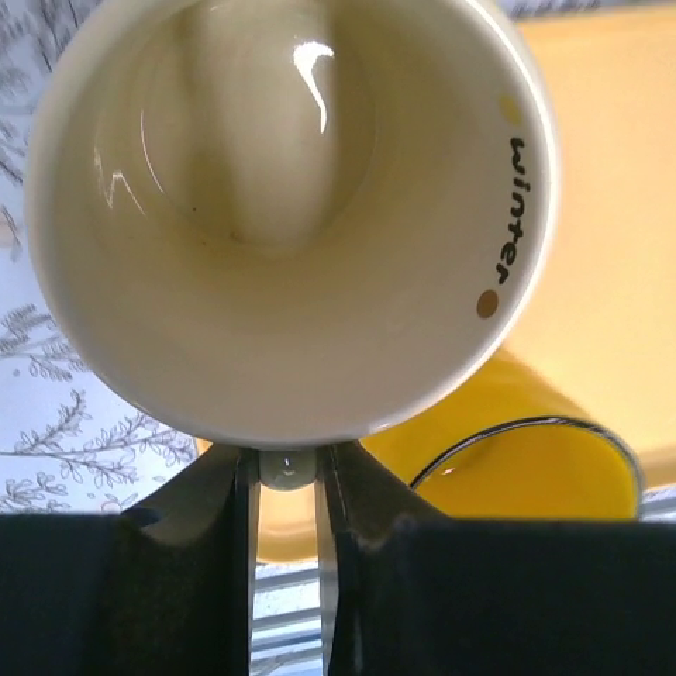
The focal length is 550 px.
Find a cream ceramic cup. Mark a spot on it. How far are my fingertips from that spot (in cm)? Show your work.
Where the fingertips would meet: at (288, 414), depth ≈ 14.9 cm
Cream ceramic cup: at (293, 197), depth ≈ 17.6 cm
Ahead = object depth - fingertip depth = 17.6 - 14.9 = 2.7 cm
Right of the fingertips ≈ 0.1 cm
Down from the fingertips ≈ -6.6 cm
Total distance = √(ahead² + right² + down²) = √(2.7² + 0.1² + (-6.6)²) = 7.1 cm
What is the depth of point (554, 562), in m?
0.033
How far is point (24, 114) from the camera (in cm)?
18.5
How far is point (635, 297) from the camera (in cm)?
24.5
